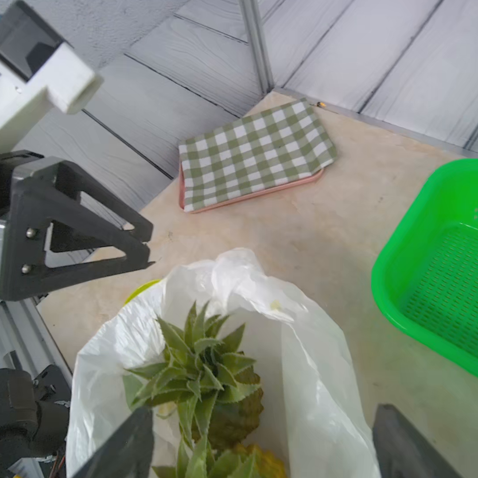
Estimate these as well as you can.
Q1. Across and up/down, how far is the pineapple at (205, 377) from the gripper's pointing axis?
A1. 5.3 centimetres left and 12.2 centimetres down.

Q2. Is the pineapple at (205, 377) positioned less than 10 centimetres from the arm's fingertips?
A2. No.

